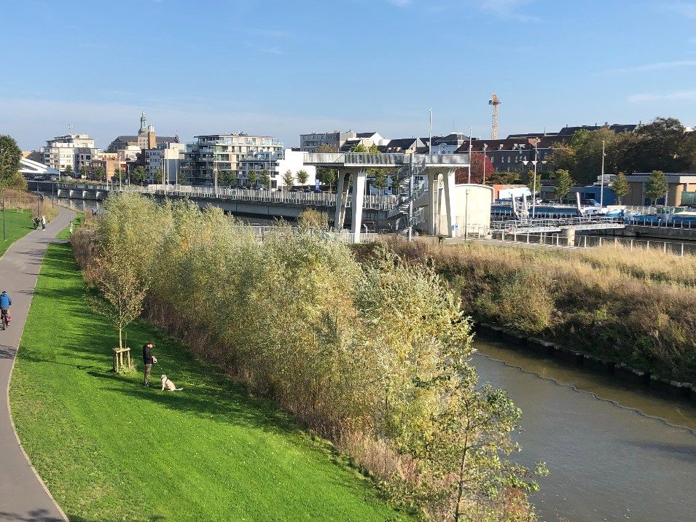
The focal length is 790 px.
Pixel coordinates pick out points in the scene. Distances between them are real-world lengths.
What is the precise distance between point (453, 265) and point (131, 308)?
2293 cm

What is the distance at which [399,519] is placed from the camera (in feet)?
43.6

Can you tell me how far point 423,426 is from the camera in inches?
495

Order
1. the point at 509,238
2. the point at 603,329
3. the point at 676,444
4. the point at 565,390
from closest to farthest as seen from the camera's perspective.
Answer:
the point at 676,444, the point at 565,390, the point at 603,329, the point at 509,238

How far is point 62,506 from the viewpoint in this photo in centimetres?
1253

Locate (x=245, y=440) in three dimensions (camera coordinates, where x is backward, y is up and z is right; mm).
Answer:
(-17090, -3945, -2256)

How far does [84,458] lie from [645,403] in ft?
58.8

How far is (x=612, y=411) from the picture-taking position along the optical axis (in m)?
24.4

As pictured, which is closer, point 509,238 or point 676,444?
point 676,444

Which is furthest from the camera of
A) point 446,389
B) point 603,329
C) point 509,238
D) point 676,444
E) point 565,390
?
point 509,238

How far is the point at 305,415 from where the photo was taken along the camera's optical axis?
19452 mm

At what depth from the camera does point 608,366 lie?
29.7m

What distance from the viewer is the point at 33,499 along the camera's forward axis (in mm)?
12627

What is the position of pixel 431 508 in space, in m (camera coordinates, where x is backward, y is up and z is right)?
(-14.37, -4.51, 1.50)

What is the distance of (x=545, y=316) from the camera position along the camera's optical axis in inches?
1339

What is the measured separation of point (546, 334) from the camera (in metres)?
33.8

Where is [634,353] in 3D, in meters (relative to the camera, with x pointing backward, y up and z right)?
(-29.41, -3.40, 10.37)

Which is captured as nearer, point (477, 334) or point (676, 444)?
point (676, 444)

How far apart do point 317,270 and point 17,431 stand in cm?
869

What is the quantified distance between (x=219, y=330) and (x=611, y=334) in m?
15.5

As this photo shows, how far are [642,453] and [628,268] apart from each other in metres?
19.0

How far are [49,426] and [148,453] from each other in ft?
7.86

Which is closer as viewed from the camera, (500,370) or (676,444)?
(676,444)
